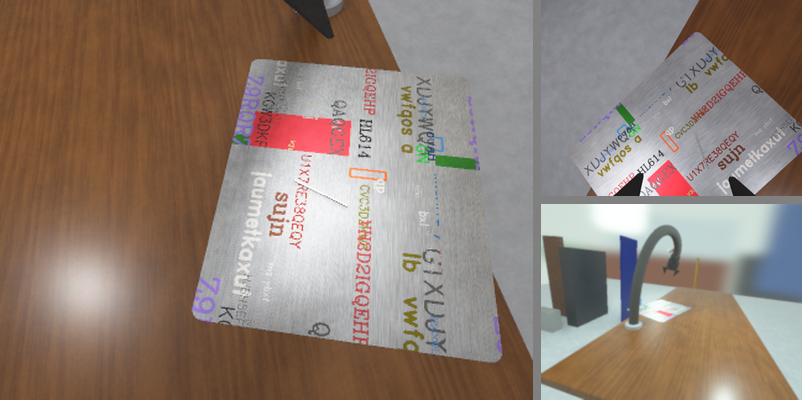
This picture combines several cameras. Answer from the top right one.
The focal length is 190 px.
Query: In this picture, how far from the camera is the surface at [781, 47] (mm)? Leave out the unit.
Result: 405
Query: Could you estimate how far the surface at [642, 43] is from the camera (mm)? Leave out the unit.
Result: 1149
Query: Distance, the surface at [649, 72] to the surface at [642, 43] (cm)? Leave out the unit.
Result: 18.6
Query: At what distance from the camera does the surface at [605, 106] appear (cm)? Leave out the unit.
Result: 112.5
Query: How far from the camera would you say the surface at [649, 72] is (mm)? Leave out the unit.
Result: 1112
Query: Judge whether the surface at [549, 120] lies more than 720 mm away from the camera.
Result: yes
